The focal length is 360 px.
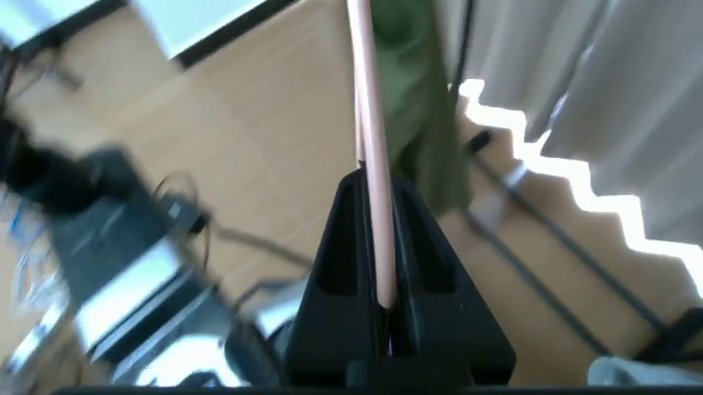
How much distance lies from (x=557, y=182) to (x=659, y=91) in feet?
1.337

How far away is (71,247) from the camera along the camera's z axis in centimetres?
44.8

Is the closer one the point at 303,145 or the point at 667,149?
the point at 667,149

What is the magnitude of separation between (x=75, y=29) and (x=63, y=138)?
78.0 centimetres

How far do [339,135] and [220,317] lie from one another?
3.329 ft

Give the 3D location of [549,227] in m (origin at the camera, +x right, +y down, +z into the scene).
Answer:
(0.585, 0.079, 1.051)

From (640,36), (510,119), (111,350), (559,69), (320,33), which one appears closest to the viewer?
(111,350)

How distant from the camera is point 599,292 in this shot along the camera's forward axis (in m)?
0.956

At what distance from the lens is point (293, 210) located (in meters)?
1.240

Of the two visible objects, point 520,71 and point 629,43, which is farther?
point 520,71

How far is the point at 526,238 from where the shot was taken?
1054mm

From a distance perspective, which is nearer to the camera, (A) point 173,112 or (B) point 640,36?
(B) point 640,36

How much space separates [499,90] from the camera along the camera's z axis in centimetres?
115.9

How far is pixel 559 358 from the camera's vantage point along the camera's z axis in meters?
0.910

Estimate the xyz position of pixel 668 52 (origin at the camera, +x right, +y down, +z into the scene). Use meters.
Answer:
(0.615, -0.290, 0.688)

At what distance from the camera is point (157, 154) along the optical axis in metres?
1.490

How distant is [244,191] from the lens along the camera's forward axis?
4.314 ft

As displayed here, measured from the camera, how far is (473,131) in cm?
125.2

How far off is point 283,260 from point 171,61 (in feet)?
3.951

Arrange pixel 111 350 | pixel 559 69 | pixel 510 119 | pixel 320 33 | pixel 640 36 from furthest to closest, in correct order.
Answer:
pixel 320 33 > pixel 510 119 > pixel 559 69 > pixel 640 36 > pixel 111 350

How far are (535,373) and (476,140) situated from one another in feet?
2.339

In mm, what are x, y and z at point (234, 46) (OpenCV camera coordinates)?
(-537, -712, 1639)

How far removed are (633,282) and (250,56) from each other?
161.1cm
